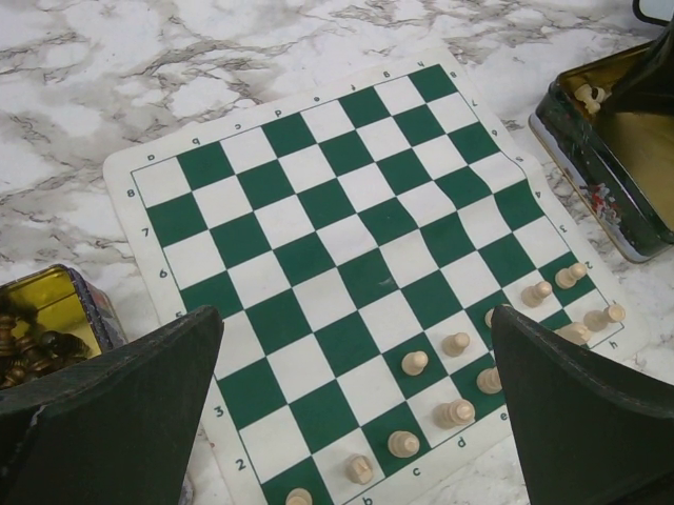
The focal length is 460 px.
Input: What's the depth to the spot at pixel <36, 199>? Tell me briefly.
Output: Close to 36.9 cm.
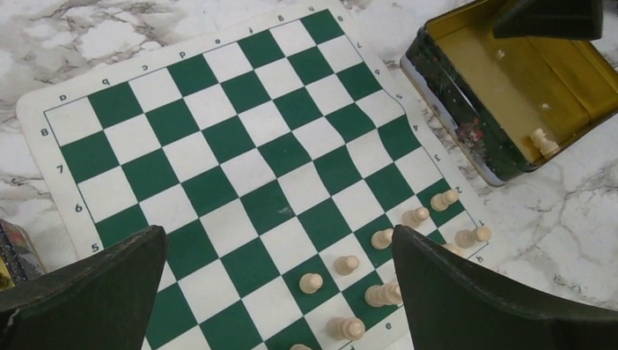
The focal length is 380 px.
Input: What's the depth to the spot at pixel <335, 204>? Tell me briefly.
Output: Close to 34.3 cm.
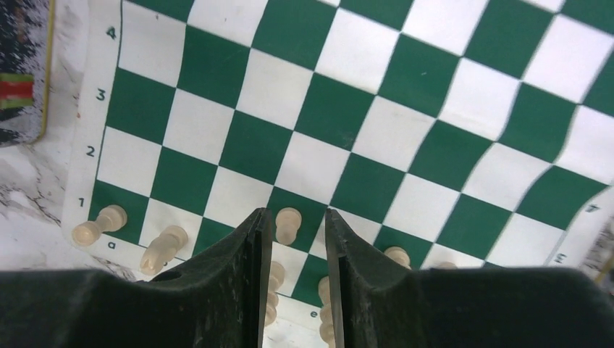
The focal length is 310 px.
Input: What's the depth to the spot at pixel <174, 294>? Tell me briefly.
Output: Close to 4.4 cm.
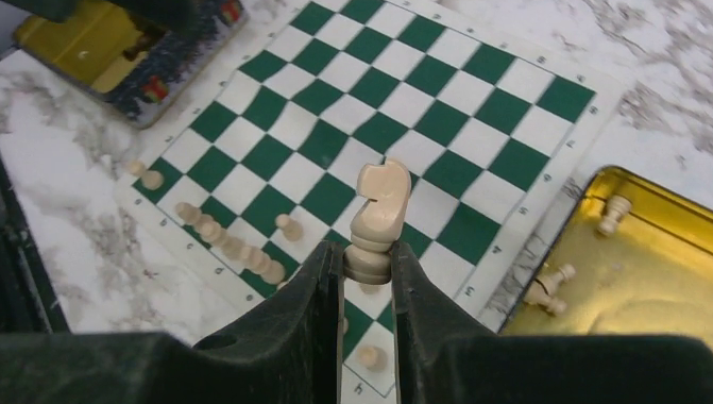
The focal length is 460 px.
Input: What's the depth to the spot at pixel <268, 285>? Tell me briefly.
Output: Close to 36.5 cm.
